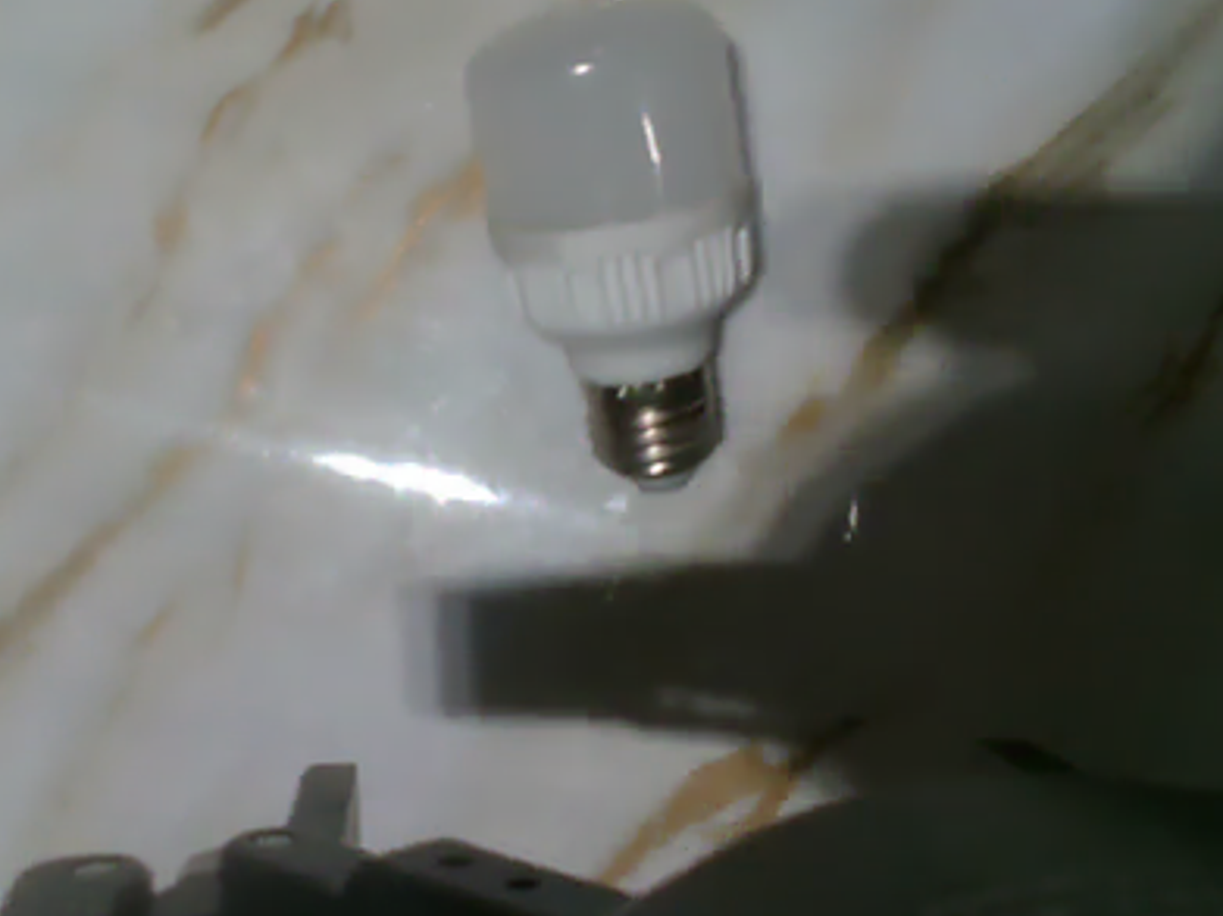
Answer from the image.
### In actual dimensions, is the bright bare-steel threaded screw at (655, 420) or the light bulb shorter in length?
The bright bare-steel threaded screw.

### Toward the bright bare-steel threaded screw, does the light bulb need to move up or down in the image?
Down.

